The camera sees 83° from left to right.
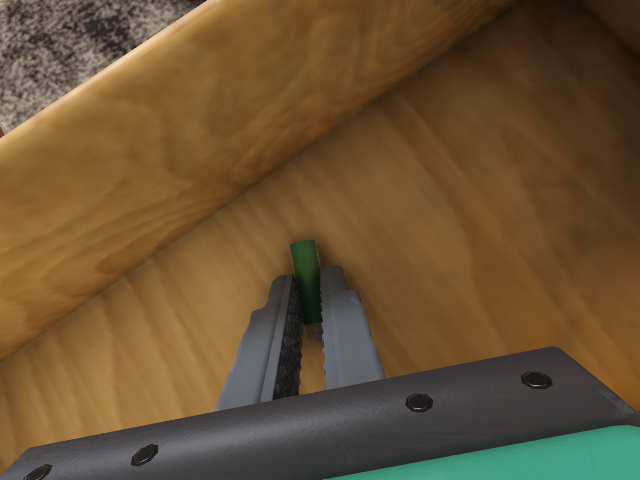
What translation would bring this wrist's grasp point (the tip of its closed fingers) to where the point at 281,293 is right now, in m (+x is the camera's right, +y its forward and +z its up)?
(-0.013, -0.027, 0.003)

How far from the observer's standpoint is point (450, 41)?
0.655 feet

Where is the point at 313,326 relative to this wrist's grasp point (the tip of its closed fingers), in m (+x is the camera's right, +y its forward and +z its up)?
(0.001, -0.011, -0.015)

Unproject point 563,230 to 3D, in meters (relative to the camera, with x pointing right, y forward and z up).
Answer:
(0.126, 0.185, 0.005)

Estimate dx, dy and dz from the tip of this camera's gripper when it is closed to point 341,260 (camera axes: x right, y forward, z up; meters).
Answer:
(0.016, 0.007, 0.016)

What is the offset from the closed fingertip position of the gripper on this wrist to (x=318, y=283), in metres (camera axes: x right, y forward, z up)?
(0.004, -0.006, 0.005)

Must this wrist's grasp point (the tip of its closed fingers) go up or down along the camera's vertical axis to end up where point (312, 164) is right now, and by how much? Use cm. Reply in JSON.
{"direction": "up", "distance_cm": 6.9}

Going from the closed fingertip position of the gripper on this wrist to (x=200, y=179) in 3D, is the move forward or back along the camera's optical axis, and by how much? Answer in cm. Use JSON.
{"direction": "back", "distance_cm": 2.2}

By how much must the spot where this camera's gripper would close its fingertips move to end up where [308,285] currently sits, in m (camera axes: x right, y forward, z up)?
(-0.001, -0.007, 0.004)

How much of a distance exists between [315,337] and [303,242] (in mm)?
47

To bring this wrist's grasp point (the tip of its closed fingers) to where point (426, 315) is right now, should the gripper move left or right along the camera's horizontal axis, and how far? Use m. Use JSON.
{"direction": "right", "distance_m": 0.059}

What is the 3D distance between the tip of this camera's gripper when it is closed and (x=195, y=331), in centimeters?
6.6

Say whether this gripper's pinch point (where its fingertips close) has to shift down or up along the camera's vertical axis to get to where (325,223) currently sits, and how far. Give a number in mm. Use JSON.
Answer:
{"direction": "up", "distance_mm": 36}

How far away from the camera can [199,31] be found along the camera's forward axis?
0.099m

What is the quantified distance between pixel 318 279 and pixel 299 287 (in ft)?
0.034

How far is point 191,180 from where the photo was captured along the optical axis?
6.23 inches

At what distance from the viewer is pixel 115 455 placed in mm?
67

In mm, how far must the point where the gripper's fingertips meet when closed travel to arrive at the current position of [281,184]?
62

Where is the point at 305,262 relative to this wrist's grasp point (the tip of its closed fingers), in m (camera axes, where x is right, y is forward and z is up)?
(-0.003, -0.005, 0.015)
